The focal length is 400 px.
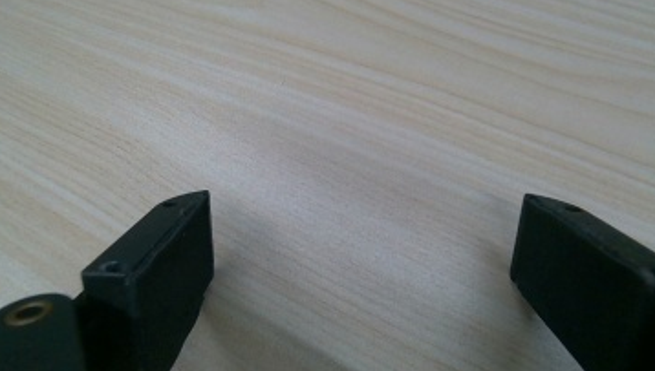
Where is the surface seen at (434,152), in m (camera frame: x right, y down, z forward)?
(0.033, -0.010, 0.123)

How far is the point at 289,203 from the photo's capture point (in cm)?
11.4

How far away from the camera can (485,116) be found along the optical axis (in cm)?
13.0

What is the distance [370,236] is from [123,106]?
91 mm

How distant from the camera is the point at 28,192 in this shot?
115 millimetres

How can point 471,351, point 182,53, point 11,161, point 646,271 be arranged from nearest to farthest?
point 646,271 < point 471,351 < point 11,161 < point 182,53

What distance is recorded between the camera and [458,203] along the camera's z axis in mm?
114

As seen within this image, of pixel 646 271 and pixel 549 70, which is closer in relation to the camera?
pixel 646 271

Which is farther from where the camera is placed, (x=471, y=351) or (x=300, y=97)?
(x=300, y=97)

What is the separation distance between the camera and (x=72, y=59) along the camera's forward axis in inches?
5.54

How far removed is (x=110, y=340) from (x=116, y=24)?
0.436ft

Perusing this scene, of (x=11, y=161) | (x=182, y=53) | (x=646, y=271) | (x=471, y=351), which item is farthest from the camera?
(x=182, y=53)

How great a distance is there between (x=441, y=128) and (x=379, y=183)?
0.03 meters

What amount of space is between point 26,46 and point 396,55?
135 mm

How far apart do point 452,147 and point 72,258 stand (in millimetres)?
114

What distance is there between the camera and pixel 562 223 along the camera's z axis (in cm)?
7.6

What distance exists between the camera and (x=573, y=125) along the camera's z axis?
0.13 m

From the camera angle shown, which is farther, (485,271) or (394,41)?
(394,41)

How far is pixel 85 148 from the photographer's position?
0.401 feet

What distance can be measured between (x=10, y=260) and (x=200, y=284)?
0.205 ft

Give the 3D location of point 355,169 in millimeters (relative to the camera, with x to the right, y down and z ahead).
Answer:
(8, -5, 120)

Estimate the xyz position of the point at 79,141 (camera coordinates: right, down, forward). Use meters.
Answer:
(-0.078, -0.014, 0.123)

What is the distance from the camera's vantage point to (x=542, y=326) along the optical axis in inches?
3.87
